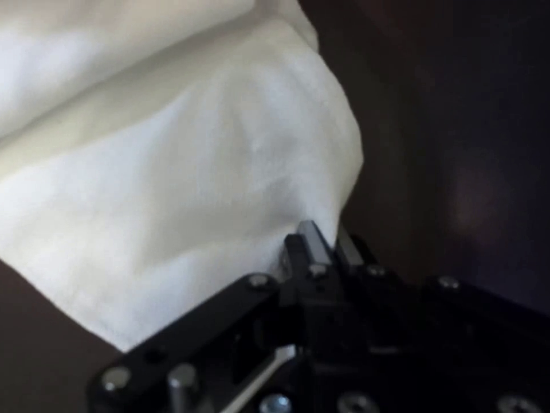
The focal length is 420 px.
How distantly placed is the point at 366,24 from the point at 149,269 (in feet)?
0.43

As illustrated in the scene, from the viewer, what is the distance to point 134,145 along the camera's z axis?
15.1 cm

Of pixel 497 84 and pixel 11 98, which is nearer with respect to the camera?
pixel 11 98

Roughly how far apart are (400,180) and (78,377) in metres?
0.16

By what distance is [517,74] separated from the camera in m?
0.19

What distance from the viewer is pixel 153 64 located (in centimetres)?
15.4

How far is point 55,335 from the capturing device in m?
0.16

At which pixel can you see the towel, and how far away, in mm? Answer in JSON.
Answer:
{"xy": [150, 195], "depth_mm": 151}

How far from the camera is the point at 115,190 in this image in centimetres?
15.0

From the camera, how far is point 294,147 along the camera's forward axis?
0.519 ft

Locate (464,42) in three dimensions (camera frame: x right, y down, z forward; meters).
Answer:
(0.079, -0.068, 0.182)

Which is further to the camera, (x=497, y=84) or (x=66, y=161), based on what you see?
(x=497, y=84)

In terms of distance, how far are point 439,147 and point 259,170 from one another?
0.272 ft

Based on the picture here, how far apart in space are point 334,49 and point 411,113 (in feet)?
0.14

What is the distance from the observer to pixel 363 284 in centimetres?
12.7

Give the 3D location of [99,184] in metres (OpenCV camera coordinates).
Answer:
(-0.064, -0.008, 0.149)

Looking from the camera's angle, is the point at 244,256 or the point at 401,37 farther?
the point at 401,37

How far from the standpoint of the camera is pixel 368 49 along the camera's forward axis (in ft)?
0.58
